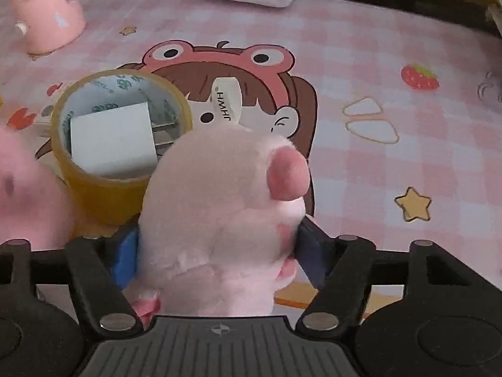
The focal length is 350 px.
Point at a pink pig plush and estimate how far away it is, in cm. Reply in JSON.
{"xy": [226, 202], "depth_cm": 10.9}
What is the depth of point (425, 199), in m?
0.185
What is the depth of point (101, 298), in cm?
6.3
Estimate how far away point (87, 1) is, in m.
0.445
